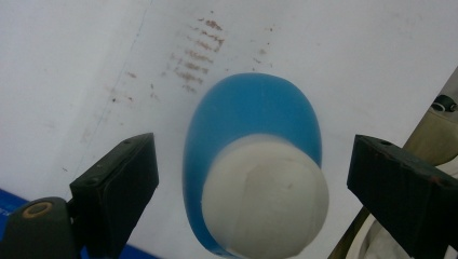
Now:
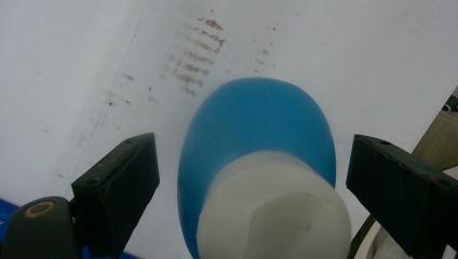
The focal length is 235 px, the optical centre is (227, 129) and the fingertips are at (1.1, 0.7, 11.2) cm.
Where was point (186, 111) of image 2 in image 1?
[186, 108]
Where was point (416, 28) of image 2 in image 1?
[406, 30]
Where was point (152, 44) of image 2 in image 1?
[155, 43]
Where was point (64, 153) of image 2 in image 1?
[68, 148]
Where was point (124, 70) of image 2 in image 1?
[127, 68]
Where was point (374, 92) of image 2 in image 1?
[366, 90]
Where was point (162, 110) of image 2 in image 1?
[164, 107]
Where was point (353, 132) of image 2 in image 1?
[351, 130]
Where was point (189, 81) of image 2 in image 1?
[190, 79]
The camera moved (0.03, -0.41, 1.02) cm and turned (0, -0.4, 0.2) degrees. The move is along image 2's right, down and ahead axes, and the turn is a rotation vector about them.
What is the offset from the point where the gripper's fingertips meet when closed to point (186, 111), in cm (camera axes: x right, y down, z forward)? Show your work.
Same point in image 1: (186, 108)
Lens distortion: small
With the camera's turn undone = (186, 108) rotated by (0, 0.4, -0.2) degrees = (188, 108)
Shift in y = 108 − 111 = -3 px, too small to triangulate
Estimated depth ≈ 23.2 cm
Right of the camera = (x − centre x) × depth ÷ focal length = (186 − 227) × 23.2 ÷ 235 = -4.0 cm
Down from the camera = (y − centre y) × depth ÷ focal length = (111 − 129) × 23.2 ÷ 235 = -1.8 cm
From the fingertips = (right, down, depth) − fingertips = (-4.0, -1.8, 23.2) − (1.1, 0.7, 11.2) = (-5.1, -2.5, 12.0) cm
Between the fingers? no
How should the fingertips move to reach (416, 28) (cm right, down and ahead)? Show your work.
Same point in image 1: (406, 30)
Lens distortion: small
With the camera's turn undone = (406, 30) rotated by (0, 0.4, -0.2) degrees = (408, 29)
Shift in x = 408 − 416 = -8 px, too small to triangulate
Estimated depth ≈ 22.1 cm
Right of the camera ≈ 18.0 cm
Down from the camera ≈ -9.6 cm
From the fingertips = (right, down, depth) − fingertips = (18.0, -9.6, 22.1) − (1.1, 0.7, 11.2) = (16.9, -10.3, 10.9) cm
Between the fingers? no
